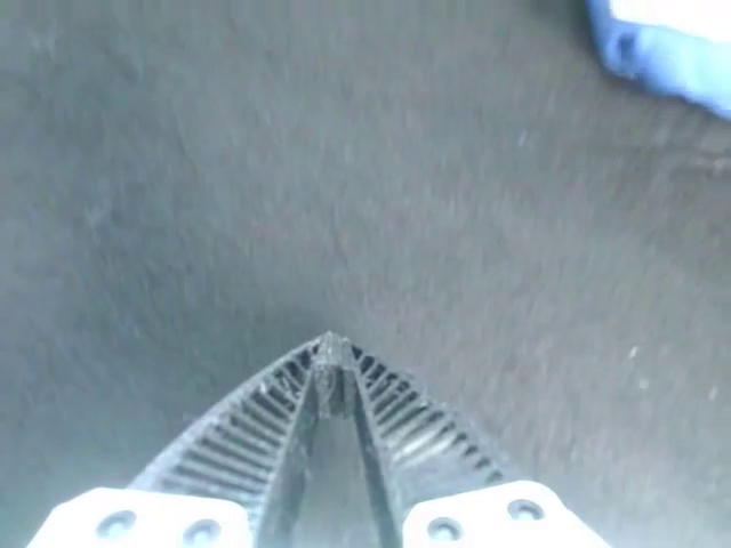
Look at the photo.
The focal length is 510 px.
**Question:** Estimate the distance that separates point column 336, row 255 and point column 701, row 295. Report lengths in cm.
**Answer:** About 11.5 centimeters.

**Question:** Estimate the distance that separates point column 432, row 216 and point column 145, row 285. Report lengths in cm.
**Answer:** About 8.8 centimeters.

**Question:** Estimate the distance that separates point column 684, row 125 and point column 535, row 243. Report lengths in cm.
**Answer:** About 7.0 centimeters.

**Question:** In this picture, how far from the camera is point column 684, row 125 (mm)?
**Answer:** 176 millimeters from the camera.

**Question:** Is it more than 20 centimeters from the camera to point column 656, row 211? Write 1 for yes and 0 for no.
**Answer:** 0

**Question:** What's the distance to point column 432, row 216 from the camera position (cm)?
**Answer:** Roughly 16.1 centimeters.

